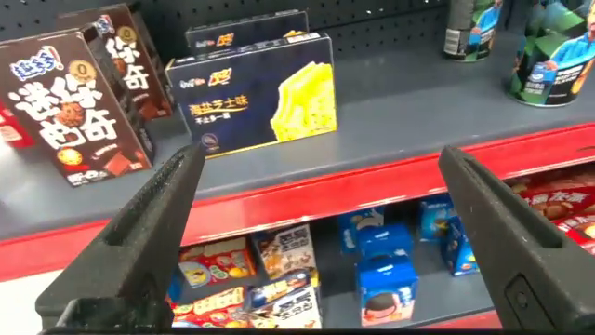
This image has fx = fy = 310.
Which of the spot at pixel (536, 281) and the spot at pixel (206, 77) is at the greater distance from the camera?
spot at pixel (206, 77)
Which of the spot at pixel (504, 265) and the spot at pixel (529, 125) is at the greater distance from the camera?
spot at pixel (529, 125)
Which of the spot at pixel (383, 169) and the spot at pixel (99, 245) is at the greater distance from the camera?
spot at pixel (383, 169)
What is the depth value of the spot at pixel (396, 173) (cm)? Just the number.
31.2
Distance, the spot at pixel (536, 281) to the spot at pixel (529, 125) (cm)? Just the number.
30.9
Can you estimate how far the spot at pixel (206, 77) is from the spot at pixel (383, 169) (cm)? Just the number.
19.7
